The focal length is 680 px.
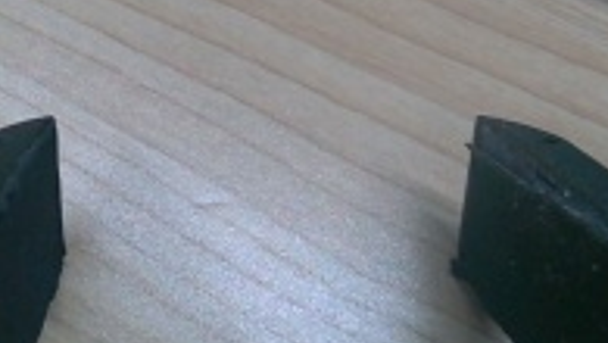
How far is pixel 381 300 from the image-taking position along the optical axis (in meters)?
0.108

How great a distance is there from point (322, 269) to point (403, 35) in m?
0.049

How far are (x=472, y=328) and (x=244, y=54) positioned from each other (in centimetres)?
6.0

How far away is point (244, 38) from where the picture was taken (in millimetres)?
127

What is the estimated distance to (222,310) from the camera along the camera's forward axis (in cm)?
10.4

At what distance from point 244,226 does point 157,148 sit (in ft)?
0.067

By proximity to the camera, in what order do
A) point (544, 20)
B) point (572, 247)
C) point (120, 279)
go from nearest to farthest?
point (572, 247), point (120, 279), point (544, 20)

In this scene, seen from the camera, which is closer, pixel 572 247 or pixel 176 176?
pixel 572 247

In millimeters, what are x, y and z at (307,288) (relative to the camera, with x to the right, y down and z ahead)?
(0, 18, 108)

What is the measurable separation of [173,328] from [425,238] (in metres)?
0.043

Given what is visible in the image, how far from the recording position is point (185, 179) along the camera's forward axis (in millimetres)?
113

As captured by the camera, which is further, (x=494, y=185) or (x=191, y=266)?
(x=191, y=266)

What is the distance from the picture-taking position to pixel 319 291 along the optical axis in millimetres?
108

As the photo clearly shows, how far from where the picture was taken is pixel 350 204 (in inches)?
4.51

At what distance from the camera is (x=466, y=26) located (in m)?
0.134

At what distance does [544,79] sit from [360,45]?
3.4 centimetres

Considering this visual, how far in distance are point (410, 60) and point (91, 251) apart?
0.219 ft

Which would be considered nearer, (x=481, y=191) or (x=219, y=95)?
(x=481, y=191)

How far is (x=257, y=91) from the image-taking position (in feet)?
0.400

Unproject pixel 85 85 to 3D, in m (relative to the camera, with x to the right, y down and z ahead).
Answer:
(-0.040, -0.016, 0.118)

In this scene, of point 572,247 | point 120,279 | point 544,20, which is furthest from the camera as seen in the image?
point 544,20

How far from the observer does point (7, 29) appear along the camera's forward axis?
0.400 feet

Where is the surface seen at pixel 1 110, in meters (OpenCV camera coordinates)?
(-0.054, -0.011, 0.114)
